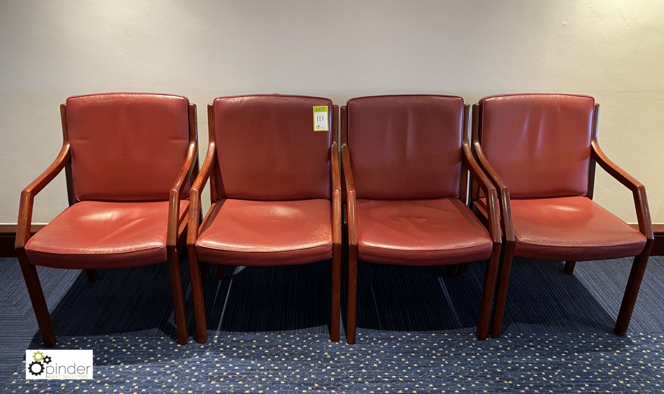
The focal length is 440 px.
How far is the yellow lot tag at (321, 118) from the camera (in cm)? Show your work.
Endpoints: (320, 105), (321, 131)
Actual size ≈ 12.0 cm
Apparent size = √((321 - 320)² + (131 - 105)²) = 26 px
Distance from the camera = focal length · actual size / apparent size = 440 · 12.0 / 26 = 203.1 cm
